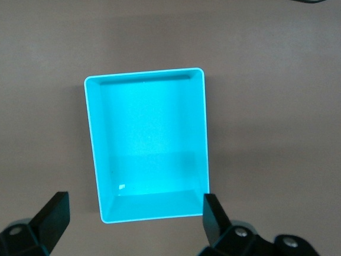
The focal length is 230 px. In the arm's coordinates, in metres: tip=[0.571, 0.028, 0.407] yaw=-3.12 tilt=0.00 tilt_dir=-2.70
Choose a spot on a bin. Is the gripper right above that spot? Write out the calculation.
Bin: at (95, 149)
Spot straight below the gripper: (146, 120)
Gap right in the picture ≈ -0.106 m
Gap up in the picture ≈ -0.047 m
Picture right, in the arm's axes = (cos(yaw), sin(yaw)) = (cos(-3.12), sin(-3.12)) = (-1.000, -0.022)
Picture up, in the arm's axes = (-sin(yaw), cos(yaw)) = (0.022, -1.000)
Move = gap right · picture right + gap up · picture up = -0.106 · (-1.000, -0.022) + (-0.047) · (0.022, -1.000) = (0.105, 0.049) m
Target = tip + move = (0.571, 0.028) + (0.105, 0.049) = (0.676, 0.077) m
Distance to move = √(0.105² + 0.049²) = 0.116 m
Lined up (within 0.02 m)? 0.116 ≥ 0.02, so no
